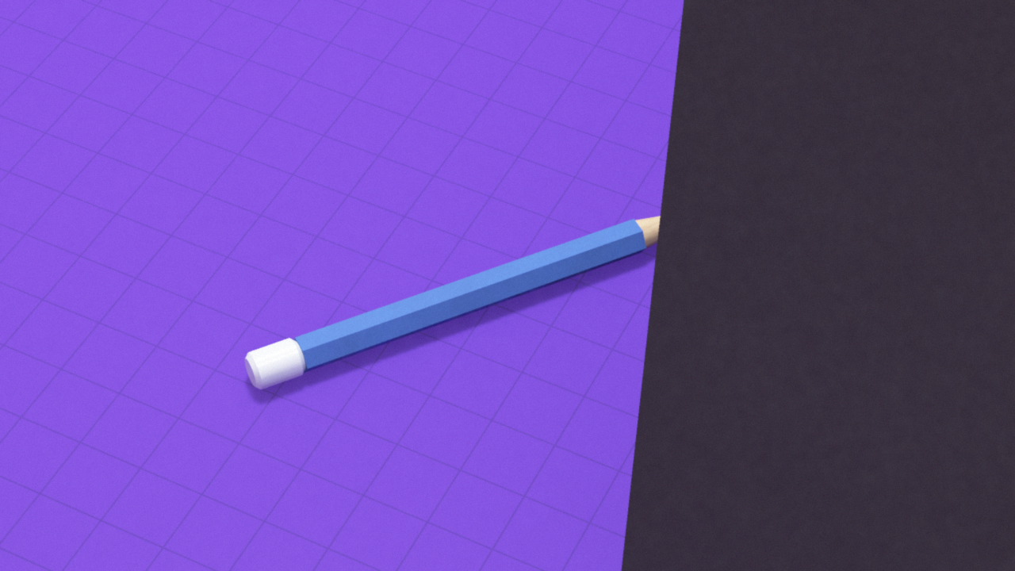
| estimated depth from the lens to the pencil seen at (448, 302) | 45.8 centimetres |
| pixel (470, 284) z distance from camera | 46.1 centimetres |
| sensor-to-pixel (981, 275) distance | 29.1 centimetres |
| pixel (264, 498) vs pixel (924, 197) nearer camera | Pixel (924, 197) |
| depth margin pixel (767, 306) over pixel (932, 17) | 4.9 centimetres |
